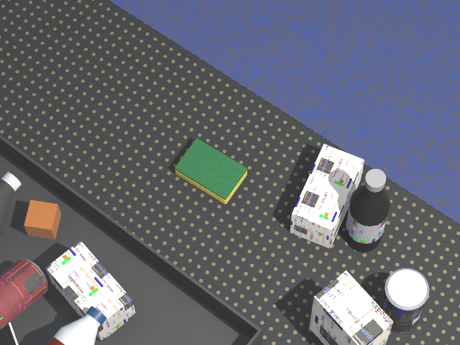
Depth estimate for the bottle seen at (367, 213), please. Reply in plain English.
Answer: That's 2.01 m.
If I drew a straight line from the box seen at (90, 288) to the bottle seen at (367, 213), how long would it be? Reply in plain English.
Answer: approx 0.44 m
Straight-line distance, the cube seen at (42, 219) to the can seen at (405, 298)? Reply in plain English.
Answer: About 0.58 m apart.
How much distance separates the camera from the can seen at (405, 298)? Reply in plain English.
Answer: 1.99 m, roughly.
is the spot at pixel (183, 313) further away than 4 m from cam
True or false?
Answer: False.
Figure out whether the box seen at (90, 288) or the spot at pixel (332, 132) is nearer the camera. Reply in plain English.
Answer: The box seen at (90, 288) is closer to the camera.
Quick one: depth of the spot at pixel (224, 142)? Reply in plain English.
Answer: About 2.23 m from the camera.
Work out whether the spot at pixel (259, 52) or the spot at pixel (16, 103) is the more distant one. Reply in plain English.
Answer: The spot at pixel (259, 52) is further.
